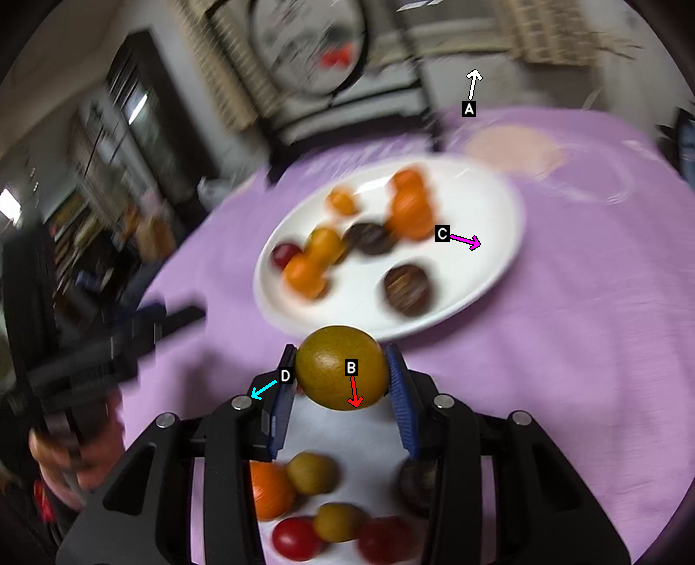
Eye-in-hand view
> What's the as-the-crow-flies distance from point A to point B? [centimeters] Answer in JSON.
{"answer_cm": 109.8}
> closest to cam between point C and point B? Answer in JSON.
{"answer": "point B"}
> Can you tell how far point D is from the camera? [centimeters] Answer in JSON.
{"answer_cm": 8.1}
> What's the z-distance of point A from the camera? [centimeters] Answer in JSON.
{"answer_cm": 65.1}
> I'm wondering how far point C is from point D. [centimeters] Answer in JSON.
{"answer_cm": 20.2}
